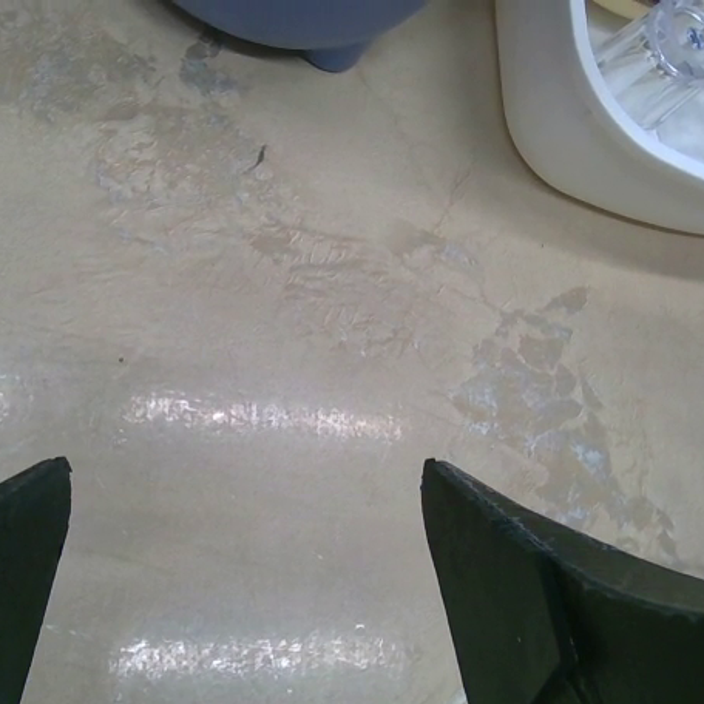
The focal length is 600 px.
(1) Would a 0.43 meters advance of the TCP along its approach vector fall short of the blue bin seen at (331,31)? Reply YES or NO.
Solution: NO
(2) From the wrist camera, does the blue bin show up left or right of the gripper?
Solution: right
